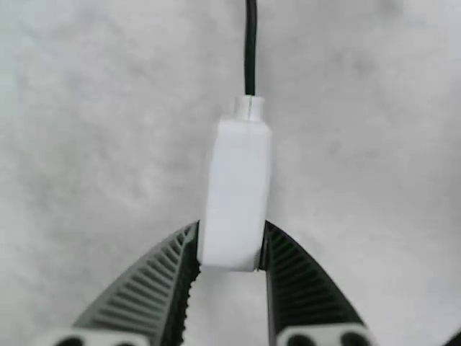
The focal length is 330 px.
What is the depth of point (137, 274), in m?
0.096
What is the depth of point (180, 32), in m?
0.119
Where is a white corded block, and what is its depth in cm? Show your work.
Pixel: (238, 174)
Edges: (225, 269), (251, 95)
Size in pixels = √((251 - 225)² + (269 - 95)²) = 176 px
True size ≈ 5.8 cm
Depth = focal length · true size / size in pixels = 330 · 5.8 / 176 = 10.9 cm
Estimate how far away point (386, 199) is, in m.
0.141
